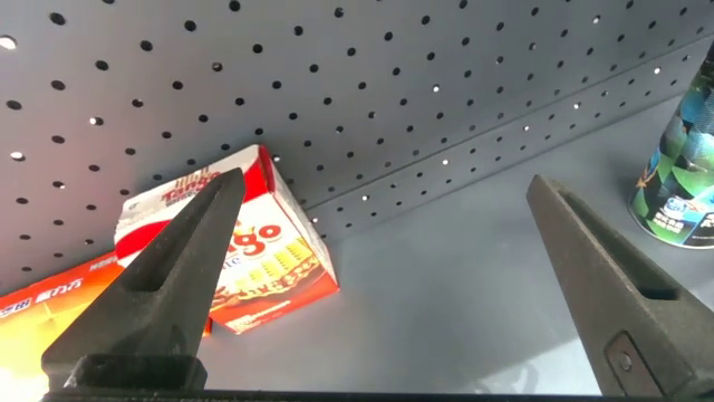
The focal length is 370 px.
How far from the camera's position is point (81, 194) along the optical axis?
8.96 inches

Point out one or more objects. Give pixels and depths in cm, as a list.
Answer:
- red-and-white wafer box [268,262]: 25.4 cm

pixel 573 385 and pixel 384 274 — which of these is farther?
pixel 384 274

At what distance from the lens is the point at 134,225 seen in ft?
0.70

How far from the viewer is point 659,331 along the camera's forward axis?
2.70 inches

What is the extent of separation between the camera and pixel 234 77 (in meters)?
0.21

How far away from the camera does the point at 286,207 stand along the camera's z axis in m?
0.23

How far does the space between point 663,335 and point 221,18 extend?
0.691 ft

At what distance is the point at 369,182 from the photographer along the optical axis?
0.999ft

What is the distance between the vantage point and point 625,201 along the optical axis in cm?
30.0

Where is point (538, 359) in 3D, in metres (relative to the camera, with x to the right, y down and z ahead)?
(0.116, 0.103, 0.243)

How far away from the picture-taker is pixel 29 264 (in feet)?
0.82

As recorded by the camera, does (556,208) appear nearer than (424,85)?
Yes

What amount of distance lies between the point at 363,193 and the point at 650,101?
285 mm

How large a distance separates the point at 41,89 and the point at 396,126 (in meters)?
0.21

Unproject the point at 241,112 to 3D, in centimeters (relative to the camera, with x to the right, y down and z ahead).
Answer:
(-7.4, -5.6, 22.7)

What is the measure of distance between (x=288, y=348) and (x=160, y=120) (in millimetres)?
190
